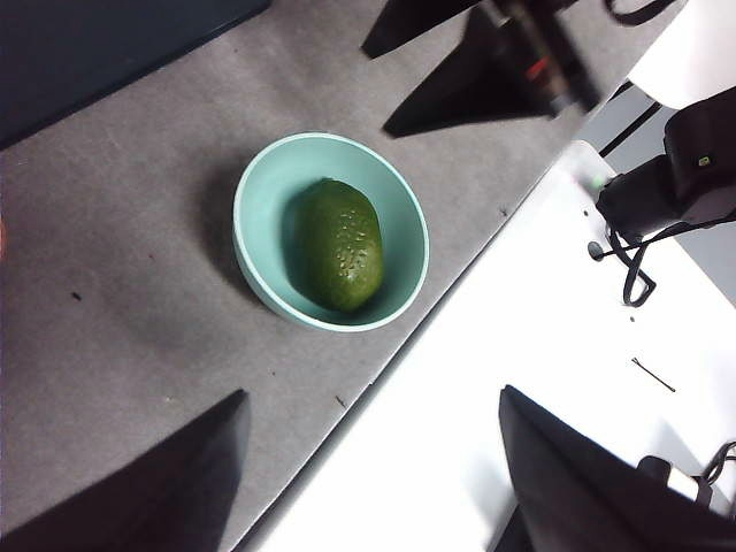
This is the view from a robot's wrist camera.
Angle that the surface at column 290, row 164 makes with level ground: 74 deg
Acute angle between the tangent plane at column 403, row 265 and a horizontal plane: 66 deg
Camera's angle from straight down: 32 deg
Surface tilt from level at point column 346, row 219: 12 deg
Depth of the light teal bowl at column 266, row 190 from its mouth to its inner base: 6 centimetres
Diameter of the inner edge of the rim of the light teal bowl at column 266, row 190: 12 centimetres
